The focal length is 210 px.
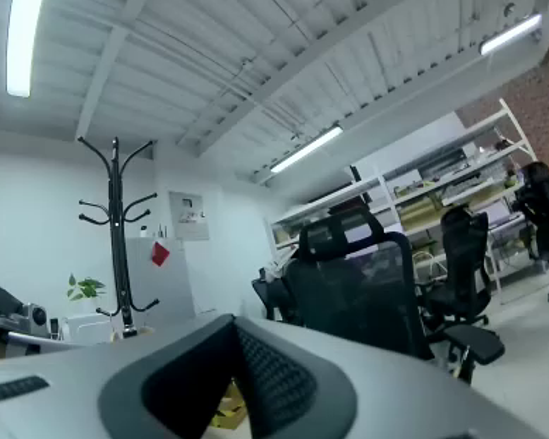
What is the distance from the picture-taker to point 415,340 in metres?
0.66

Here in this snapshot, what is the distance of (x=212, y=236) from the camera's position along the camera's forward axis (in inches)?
95.88

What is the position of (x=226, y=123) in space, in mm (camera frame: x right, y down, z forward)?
(-541, -1139, 2321)

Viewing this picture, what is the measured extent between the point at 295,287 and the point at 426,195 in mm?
2396

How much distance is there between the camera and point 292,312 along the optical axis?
88.40 inches

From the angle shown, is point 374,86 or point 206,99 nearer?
point 206,99

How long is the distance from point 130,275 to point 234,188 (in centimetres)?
232.0

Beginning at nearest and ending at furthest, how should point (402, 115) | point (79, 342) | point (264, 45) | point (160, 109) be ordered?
point (79, 342) → point (264, 45) → point (160, 109) → point (402, 115)

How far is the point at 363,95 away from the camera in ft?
8.52

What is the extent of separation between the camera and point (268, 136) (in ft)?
9.77

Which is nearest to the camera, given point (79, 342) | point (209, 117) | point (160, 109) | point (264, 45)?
point (79, 342)

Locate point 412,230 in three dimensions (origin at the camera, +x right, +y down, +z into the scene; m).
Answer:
(1.667, 0.142, 2.416)

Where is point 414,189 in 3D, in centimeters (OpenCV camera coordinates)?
(176.0, -35.3, 249.8)

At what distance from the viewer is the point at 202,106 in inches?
80.28

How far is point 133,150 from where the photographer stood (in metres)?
2.13

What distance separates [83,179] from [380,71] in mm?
3557

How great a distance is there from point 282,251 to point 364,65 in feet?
7.43

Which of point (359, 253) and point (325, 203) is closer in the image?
point (359, 253)

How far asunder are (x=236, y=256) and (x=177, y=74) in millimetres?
2229

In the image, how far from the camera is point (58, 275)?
1181mm

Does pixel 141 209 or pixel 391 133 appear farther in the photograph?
pixel 391 133

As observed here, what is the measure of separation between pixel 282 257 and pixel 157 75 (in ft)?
6.28

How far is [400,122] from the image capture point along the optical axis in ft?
9.75
